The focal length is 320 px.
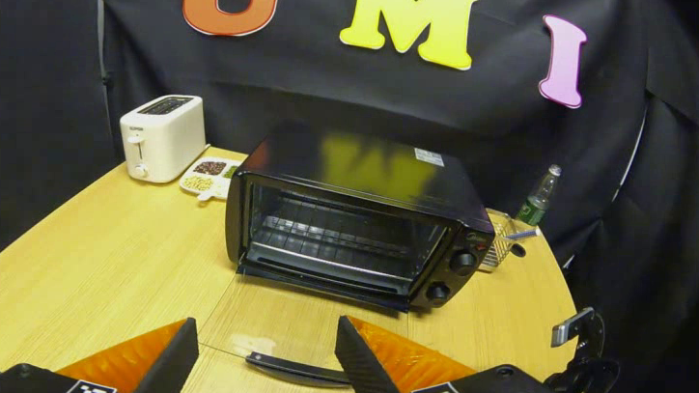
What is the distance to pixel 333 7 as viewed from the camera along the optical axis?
0.620 meters

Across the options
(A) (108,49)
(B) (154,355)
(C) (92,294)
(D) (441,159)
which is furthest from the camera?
(A) (108,49)

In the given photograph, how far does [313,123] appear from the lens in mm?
762

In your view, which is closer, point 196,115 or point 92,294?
point 92,294

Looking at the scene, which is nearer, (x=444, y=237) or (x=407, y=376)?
(x=407, y=376)

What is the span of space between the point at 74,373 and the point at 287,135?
1.382 ft

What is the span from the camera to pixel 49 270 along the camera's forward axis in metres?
0.290

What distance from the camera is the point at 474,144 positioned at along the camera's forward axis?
0.768 m

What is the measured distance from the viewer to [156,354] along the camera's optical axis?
8.8cm

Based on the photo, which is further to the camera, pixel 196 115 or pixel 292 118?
pixel 292 118

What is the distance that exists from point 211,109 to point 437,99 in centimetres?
59.2

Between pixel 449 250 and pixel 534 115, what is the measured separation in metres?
0.622

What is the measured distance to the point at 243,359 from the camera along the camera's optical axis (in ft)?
0.998

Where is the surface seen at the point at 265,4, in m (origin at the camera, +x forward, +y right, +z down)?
(0.606, -0.176, -0.545)

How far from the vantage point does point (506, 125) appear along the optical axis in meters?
0.734

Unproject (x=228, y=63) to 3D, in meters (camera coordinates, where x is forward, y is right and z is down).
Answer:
(0.679, -0.293, -0.394)

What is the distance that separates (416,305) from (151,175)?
0.556m

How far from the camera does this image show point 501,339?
0.391 m

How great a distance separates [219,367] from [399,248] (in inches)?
12.21

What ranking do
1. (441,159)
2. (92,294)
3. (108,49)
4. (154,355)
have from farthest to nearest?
(108,49) > (441,159) > (92,294) > (154,355)

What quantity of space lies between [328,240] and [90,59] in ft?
2.811

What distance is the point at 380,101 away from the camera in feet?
2.403

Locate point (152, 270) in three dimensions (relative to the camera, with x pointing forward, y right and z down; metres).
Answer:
(0.371, -0.283, 0.128)
